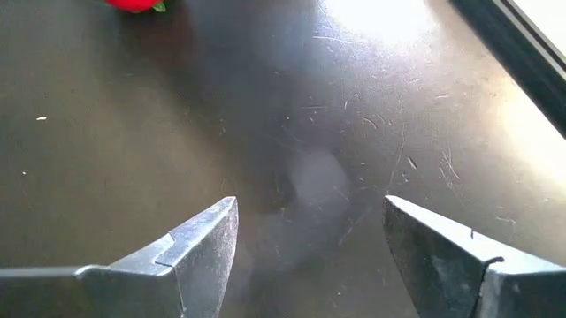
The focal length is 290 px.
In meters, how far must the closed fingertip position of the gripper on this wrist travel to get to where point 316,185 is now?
0.11

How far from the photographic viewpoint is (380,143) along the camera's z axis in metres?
0.24

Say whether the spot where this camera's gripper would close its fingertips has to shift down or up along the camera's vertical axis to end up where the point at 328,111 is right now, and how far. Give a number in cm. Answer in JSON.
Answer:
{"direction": "up", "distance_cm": 5.9}

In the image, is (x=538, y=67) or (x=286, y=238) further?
(x=538, y=67)

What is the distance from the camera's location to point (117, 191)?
20.8cm

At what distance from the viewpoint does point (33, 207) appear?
0.655 ft

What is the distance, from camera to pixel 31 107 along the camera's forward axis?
22.2 centimetres

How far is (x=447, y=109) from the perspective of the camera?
25.2 cm

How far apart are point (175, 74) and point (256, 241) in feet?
0.50

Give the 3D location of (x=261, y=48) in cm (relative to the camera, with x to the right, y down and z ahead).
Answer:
(-2.4, -10.0, 25.5)

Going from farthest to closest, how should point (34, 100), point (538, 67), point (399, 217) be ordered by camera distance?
point (538, 67), point (34, 100), point (399, 217)

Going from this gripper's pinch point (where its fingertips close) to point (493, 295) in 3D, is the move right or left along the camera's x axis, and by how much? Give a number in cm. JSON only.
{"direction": "right", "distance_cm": 3.1}

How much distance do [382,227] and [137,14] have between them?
0.913 ft

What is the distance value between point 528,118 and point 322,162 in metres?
0.20

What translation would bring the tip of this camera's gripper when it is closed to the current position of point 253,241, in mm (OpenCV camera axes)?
(-35, 40, 96)

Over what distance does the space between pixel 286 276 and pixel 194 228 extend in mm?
140

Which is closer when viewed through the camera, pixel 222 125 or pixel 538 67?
pixel 222 125

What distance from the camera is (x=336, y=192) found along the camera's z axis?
0.22 meters

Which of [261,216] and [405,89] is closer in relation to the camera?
[261,216]

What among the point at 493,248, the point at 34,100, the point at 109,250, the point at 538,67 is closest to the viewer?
the point at 493,248

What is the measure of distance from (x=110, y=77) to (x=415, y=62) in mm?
267

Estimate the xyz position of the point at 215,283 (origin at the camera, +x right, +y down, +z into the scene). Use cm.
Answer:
(-2.1, 3.5, 8.1)

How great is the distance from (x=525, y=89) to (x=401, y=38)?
124 mm

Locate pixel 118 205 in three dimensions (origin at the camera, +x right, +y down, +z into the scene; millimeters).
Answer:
(-122, 32, 205)

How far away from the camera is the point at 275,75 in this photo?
0.812 feet

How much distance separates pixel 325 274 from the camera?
0.20m

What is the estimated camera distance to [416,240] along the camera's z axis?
0.08 metres
